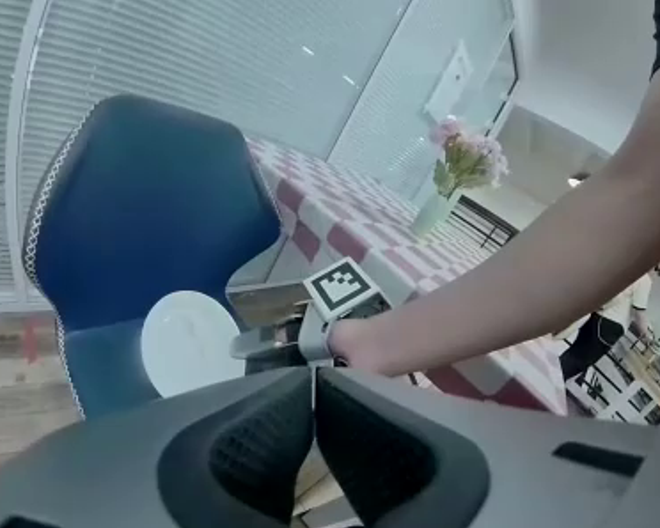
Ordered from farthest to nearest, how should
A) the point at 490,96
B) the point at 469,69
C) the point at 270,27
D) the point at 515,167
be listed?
the point at 515,167
the point at 490,96
the point at 469,69
the point at 270,27

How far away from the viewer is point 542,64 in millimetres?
2003

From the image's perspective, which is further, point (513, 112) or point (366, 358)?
point (513, 112)

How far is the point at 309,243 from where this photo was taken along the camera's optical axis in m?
0.54

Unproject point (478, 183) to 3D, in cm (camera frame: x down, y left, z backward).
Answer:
(-21.4, -40.9, -66.4)

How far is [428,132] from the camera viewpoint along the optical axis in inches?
63.05

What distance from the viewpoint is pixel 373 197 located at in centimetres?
91.8

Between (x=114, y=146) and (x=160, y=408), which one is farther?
(x=114, y=146)

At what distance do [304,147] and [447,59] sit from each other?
108.9cm

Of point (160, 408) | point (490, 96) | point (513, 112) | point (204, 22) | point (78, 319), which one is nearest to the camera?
point (160, 408)

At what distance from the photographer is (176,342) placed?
1.012ft

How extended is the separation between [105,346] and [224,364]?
280 millimetres

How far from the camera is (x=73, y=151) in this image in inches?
9.39

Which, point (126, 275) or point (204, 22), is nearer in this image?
point (126, 275)

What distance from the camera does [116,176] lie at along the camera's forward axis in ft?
1.00

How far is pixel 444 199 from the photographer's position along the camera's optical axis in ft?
2.29

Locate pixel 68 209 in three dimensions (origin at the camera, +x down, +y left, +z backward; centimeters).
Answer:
(-6.2, 33.7, -25.3)

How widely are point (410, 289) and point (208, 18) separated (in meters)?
0.85

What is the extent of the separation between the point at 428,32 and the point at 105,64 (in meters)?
1.39

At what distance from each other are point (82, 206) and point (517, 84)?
3504 millimetres

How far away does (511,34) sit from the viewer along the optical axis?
152.9cm

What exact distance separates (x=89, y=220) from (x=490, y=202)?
5170mm

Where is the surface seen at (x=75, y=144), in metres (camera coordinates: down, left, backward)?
(-0.147, 0.328, -0.239)
